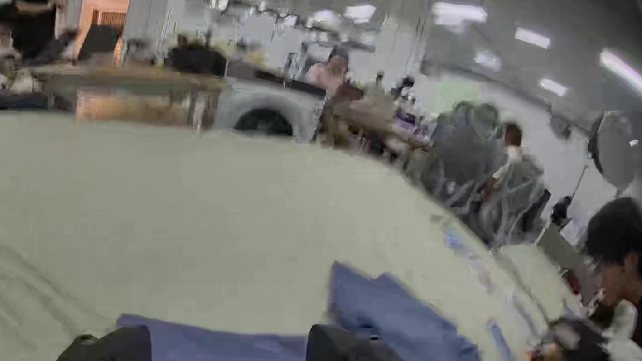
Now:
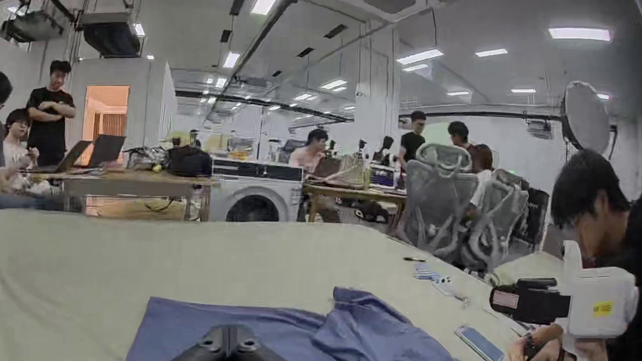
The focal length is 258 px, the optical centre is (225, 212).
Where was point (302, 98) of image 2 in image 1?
[322, 17]
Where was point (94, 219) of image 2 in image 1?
[79, 123]
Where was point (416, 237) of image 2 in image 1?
[433, 189]
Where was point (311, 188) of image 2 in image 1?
[334, 113]
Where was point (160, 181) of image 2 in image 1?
[161, 81]
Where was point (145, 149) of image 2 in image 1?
[146, 40]
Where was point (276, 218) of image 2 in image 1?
[289, 133]
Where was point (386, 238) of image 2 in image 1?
[409, 186]
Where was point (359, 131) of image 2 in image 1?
[378, 63]
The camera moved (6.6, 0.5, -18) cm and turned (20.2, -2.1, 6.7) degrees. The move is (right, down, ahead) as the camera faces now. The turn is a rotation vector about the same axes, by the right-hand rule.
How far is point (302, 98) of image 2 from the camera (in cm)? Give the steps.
Match in image 1: (322, 17)
Lens distortion: too large to triangulate
Depth: about 837.4 cm
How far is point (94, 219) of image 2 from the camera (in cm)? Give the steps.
Match in image 1: (79, 123)
Lens distortion: too large to triangulate
Depth: about 104.1 cm
